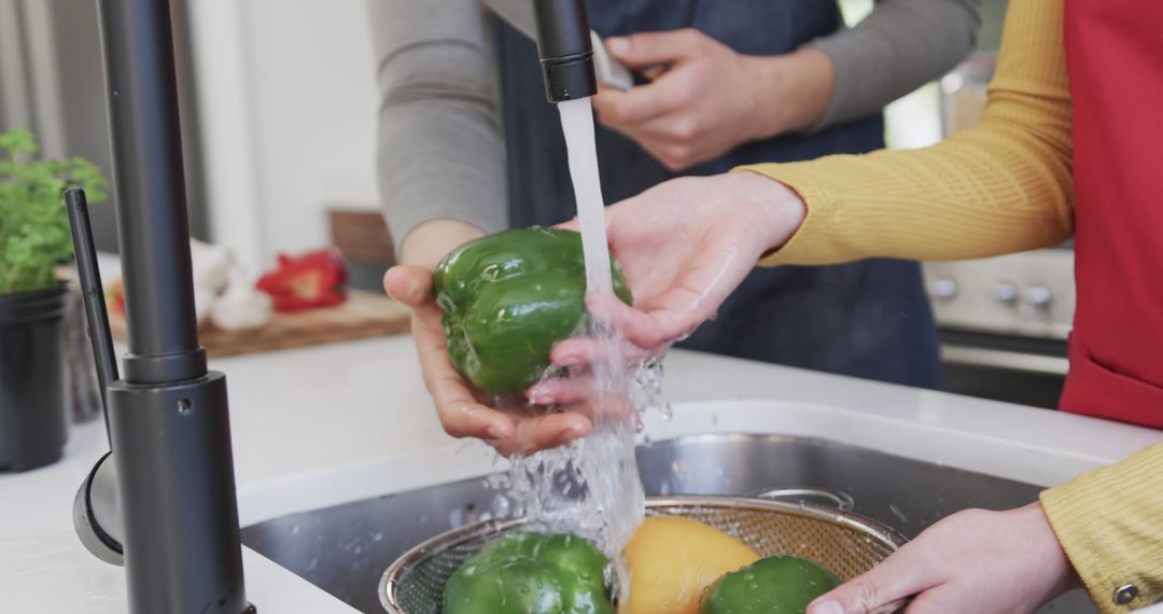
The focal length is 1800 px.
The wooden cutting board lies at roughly 1.47 m from the camera.
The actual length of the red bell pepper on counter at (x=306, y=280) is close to 0.09 m.
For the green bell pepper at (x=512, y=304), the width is 0.09 m.
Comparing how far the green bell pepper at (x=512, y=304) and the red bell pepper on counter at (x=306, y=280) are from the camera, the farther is the red bell pepper on counter.
